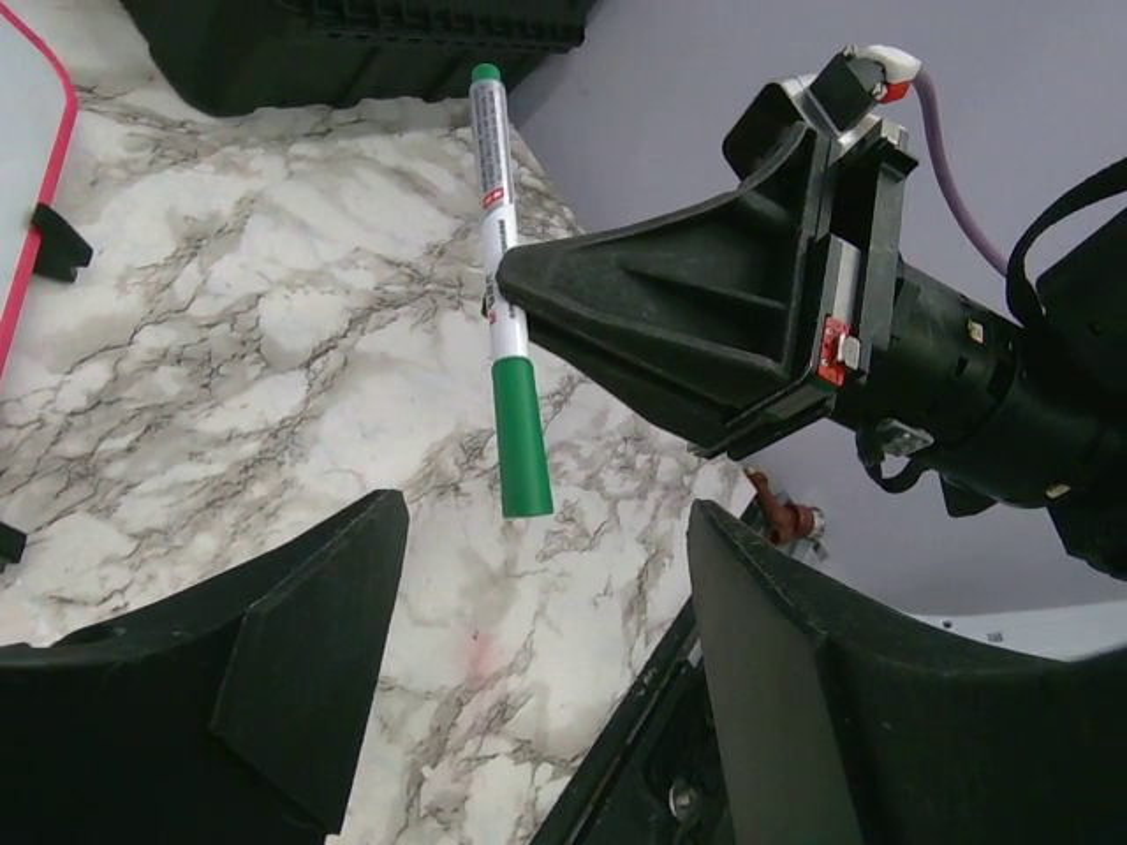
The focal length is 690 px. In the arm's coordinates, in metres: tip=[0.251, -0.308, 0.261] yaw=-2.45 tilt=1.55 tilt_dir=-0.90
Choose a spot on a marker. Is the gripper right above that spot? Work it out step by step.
Marker: pixel (525, 488)
Spot straight below the gripper: (174, 741)
Gap right in the picture ≈ 0.007 m
Gap up in the picture ≈ 0.018 m
Picture right, in the arm's axes = (cos(yaw), sin(yaw)) = (cos(-2.45), sin(-2.45)) = (-0.770, -0.638)
Picture up, in the arm's axes = (-sin(yaw), cos(yaw)) = (0.638, -0.770)
Move = gap right × picture right + gap up × picture up = 0.007 × (-0.770, -0.638) + 0.018 × (0.638, -0.770) = (0.006, -0.018) m
Goal = tip + move = (0.251, -0.308) + (0.006, -0.018) = (0.257, -0.326) m
Length of the move = √(0.006² + (-0.018)²) = 0.019 m
Lined up (within 0.02 m)? 0.019 < 0.02, so yes
